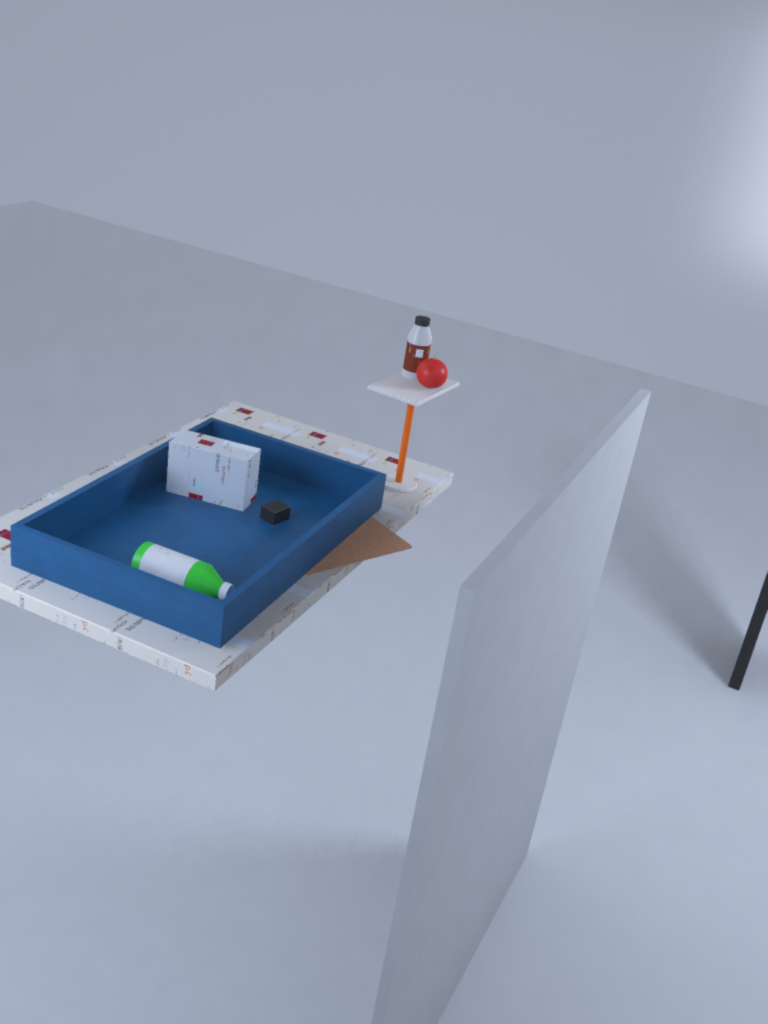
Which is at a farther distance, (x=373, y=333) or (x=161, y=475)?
(x=373, y=333)

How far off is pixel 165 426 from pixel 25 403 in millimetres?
593

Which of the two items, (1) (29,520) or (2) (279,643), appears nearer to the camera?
(1) (29,520)

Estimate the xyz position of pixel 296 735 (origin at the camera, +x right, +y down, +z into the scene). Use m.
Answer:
(-0.235, 0.599, 2.996)

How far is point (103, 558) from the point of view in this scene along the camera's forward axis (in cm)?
174.7

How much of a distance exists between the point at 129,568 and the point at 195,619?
0.439 feet

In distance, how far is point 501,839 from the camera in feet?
7.387

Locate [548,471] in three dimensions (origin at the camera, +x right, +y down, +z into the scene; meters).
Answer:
(0.709, -0.175, 4.817)

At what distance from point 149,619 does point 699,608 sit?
2.646 meters

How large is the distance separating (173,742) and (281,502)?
3.504ft

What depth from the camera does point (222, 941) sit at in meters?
2.358

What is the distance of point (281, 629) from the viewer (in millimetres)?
1813

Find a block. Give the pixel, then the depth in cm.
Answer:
(275, 512), 206.3 cm

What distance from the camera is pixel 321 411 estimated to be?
16.575 ft

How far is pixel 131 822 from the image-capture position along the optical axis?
2.626 m

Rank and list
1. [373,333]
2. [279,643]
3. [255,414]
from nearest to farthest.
[255,414] < [279,643] < [373,333]

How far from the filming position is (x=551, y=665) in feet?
6.971

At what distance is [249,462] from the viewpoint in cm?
206.9
